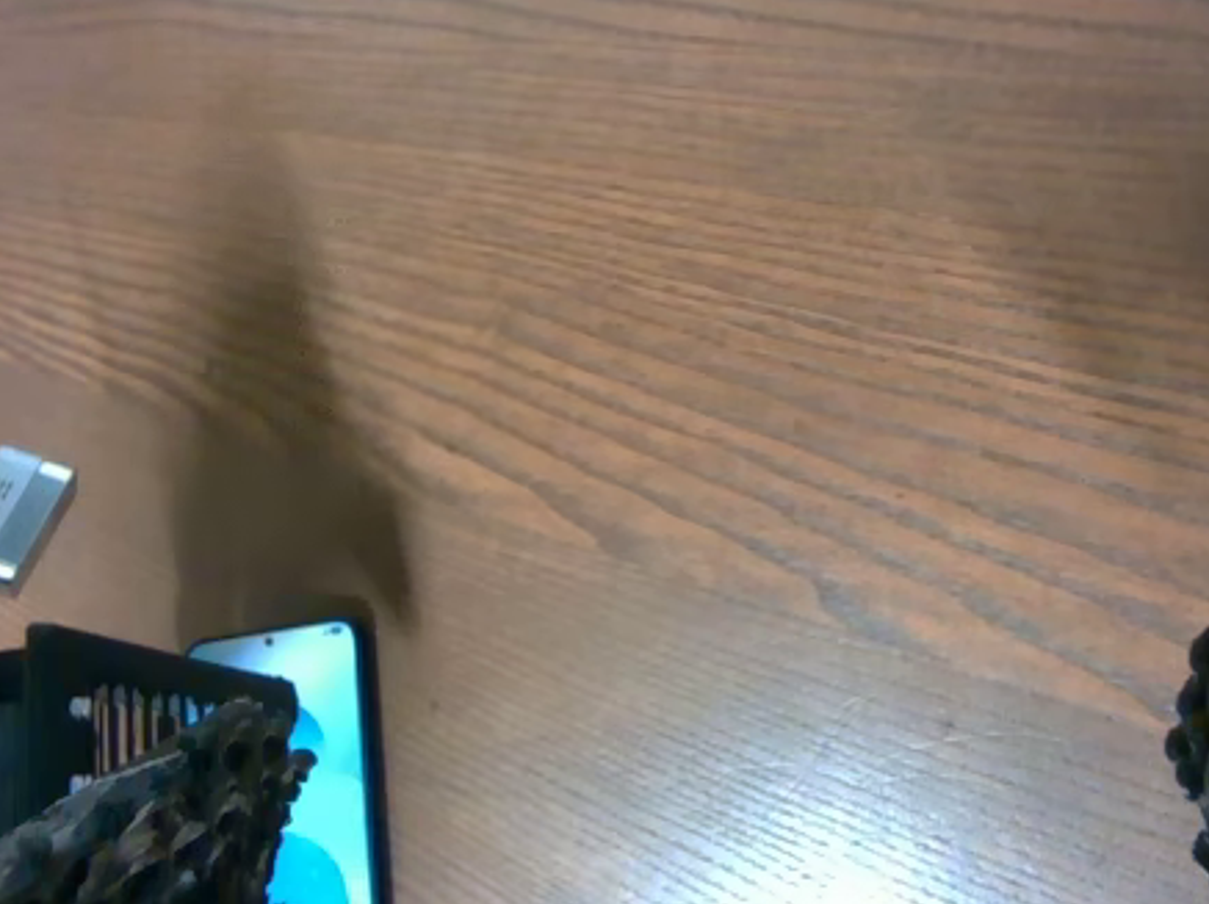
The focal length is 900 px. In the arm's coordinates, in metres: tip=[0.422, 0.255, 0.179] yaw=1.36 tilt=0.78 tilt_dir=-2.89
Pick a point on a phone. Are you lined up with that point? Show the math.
Phone: pixel (302, 653)
Where the gripper would land, going straight down: (955, 693)
Error right in the picture ≈ -0.245 m
Error up in the picture ≈ 0.009 m
Picture right, in the arm's axes = (cos(yaw), sin(yaw)) = (cos(1.36), sin(1.36)) = (0.209, 0.978)
Picture up, in the arm's axes = (-sin(yaw), cos(yaw)) = (-0.978, 0.209)
Move = error right × picture right + error up × picture up = -0.245 × (0.209, 0.978) + 0.009 × (-0.978, 0.209) = (-0.060, -0.238) m
New position = tip + move = (0.422, 0.255) + (-0.060, -0.238) = (0.362, 0.017) m
Distance to move = √((-0.060)² + (-0.238)²) = 0.245 m
Lined up (within 0.02 m)? 0.245 ≥ 0.02, so no
